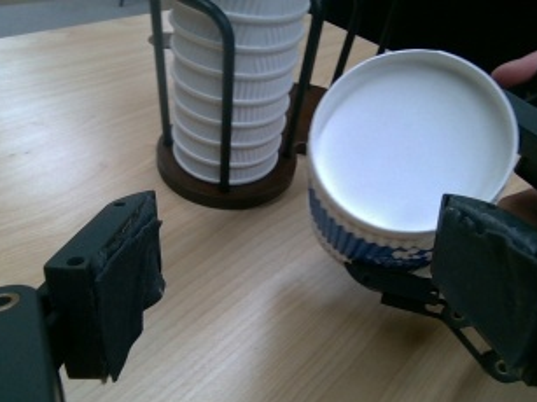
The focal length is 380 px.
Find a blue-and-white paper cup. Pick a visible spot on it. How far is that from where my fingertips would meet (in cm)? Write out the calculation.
Where the fingertips would meet: pixel (291, 235), depth ~ 11.4 cm
Blue-and-white paper cup: pixel (415, 142), depth ~ 14.5 cm
Forward = object depth - fingertip depth = 14.5 - 11.4 = 3.1 cm
Right of the fingertips ~ 5.0 cm
Down from the fingertips ~ -3.3 cm
Straight-line distance = sqrt(forward**2 + right**2 + down**2) = sqrt(3.1**2 + 5.0**2 + (-3.3)**2) = 6.7 cm
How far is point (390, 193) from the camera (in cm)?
14.2
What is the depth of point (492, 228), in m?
0.077
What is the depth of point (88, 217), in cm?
24.3
